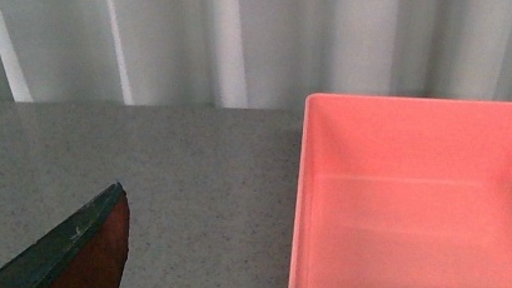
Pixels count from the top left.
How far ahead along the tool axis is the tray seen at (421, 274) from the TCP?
226 millimeters along the approach axis.
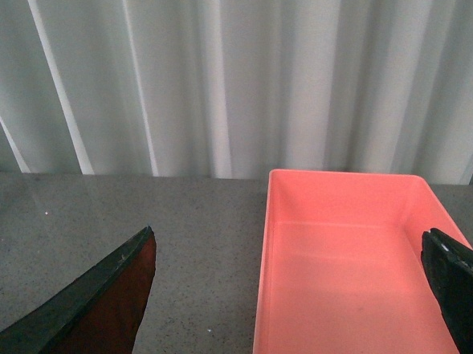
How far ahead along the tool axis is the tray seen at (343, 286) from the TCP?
224 millimeters along the approach axis.
